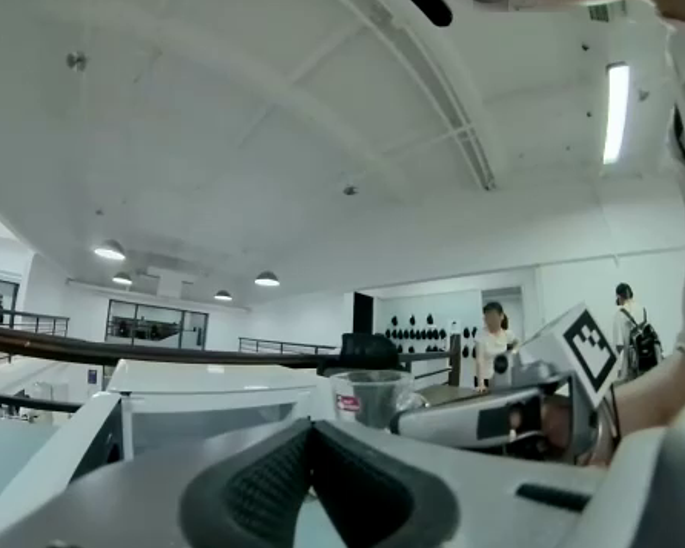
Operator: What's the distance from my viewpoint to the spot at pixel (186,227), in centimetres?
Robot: 473.0
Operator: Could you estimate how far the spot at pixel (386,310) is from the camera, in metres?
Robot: 5.956
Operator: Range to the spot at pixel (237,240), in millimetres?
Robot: 5506
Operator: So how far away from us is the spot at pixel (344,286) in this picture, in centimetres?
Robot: 495.3
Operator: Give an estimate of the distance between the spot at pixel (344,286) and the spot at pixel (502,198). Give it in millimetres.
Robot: 3340
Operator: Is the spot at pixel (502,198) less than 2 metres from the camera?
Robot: No.
